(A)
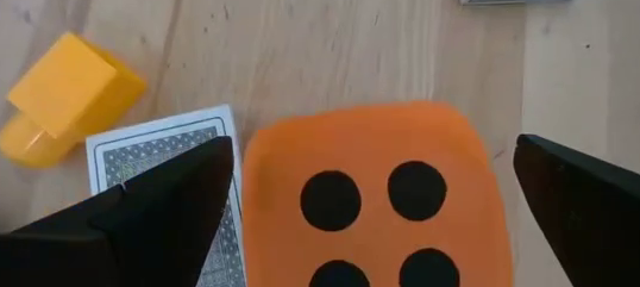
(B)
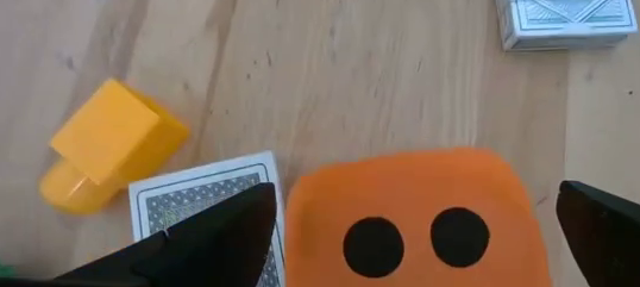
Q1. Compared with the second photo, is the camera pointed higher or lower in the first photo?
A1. lower

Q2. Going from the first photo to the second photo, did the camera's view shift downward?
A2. no

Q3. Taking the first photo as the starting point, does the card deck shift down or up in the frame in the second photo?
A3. down

